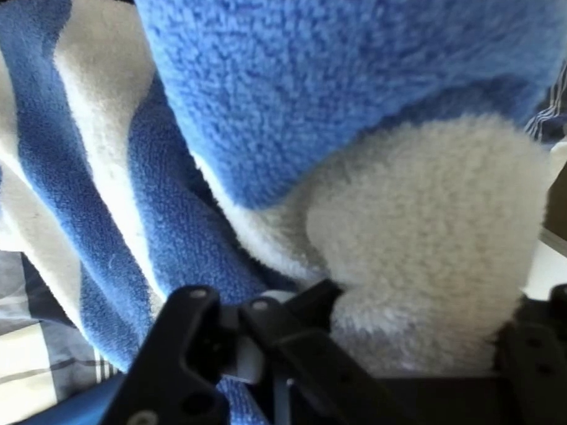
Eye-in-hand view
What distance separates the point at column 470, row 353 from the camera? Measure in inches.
4.1 in
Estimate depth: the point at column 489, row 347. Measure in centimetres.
10.4 cm
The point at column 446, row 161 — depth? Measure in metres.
0.106 m
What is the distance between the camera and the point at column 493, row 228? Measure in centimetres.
10.5 cm
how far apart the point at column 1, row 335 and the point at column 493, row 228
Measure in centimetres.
60.3 cm
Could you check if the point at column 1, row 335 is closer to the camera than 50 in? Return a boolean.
true
